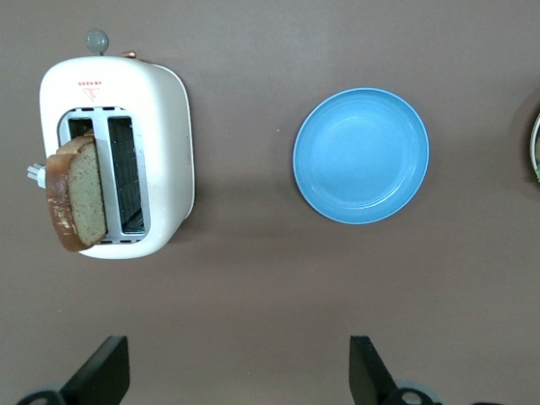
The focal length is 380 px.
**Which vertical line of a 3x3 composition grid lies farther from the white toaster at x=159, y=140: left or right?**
Right

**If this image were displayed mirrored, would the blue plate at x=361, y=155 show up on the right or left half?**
Left

